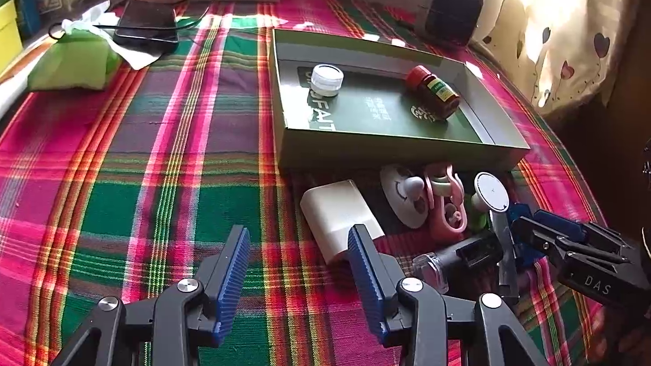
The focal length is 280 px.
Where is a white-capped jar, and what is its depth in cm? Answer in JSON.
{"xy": [327, 79], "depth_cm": 23.0}
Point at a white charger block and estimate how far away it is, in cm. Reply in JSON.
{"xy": [338, 215], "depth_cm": 14.2}
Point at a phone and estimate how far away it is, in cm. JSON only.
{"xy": [148, 24], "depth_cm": 26.0}
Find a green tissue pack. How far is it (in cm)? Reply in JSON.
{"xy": [74, 65], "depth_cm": 17.7}
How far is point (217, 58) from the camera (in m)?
0.253
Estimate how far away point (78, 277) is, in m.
0.108
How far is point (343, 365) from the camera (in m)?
0.107
